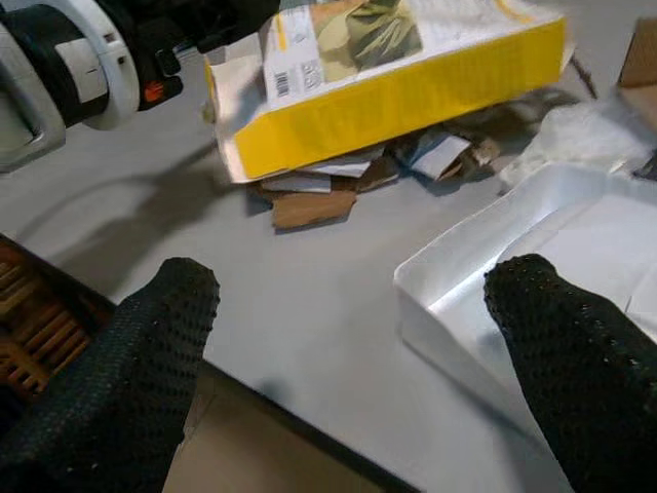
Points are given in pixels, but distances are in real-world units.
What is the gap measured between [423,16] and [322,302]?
0.494ft

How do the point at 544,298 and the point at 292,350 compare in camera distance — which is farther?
the point at 292,350

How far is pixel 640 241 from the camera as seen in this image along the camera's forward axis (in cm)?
13.7

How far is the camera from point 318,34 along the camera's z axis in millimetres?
202

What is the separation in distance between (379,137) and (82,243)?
0.185 meters

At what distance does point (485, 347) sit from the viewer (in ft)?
0.459

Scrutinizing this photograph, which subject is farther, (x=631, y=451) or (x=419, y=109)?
(x=419, y=109)

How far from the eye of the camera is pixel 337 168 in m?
0.213

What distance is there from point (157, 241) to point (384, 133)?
139mm

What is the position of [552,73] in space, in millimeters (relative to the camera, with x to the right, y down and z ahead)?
(114, -85, 209)

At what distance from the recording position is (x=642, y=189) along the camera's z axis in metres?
0.157

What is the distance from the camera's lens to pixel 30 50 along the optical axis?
14.8cm

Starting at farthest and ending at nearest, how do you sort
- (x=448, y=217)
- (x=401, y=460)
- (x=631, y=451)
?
(x=448, y=217) > (x=401, y=460) > (x=631, y=451)

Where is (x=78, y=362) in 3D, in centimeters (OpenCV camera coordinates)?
(-3.7, 1.8, 6.1)

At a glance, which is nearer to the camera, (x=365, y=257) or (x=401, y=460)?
(x=401, y=460)

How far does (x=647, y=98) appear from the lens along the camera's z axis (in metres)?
0.189

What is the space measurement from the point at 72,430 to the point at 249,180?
169 mm

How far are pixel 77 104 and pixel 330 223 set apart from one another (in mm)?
121

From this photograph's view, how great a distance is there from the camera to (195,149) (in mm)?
327

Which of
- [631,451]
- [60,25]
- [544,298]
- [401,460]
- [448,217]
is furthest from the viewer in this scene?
[448,217]

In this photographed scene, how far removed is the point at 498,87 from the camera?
207mm

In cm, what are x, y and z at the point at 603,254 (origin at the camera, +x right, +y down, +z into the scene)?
(9.2, 0.5, 13.8)

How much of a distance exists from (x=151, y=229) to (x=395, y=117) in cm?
15.5
